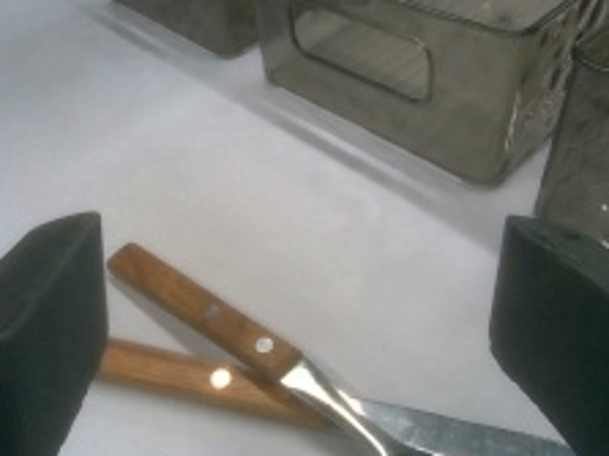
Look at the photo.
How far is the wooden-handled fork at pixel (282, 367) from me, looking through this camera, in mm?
194mm.
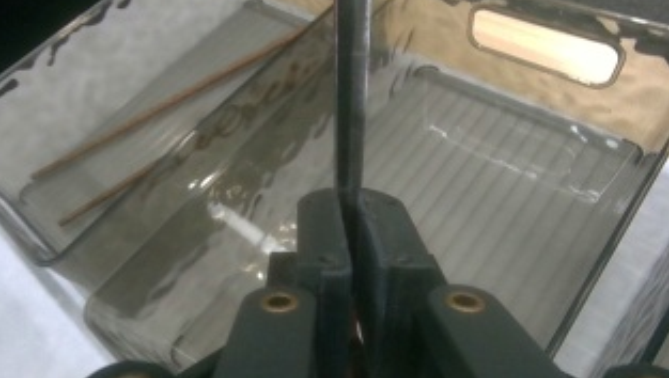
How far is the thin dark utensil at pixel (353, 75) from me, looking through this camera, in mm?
80mm.
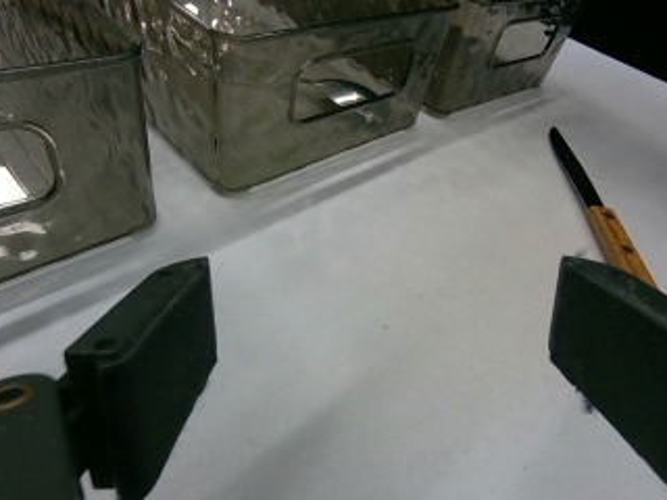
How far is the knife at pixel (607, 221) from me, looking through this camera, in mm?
243mm.
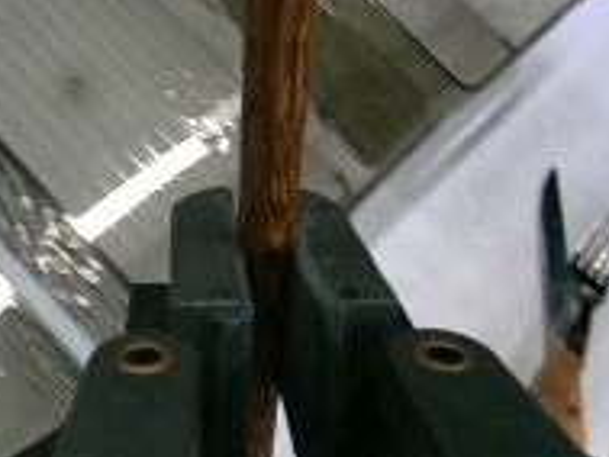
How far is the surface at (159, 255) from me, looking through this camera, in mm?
303mm.
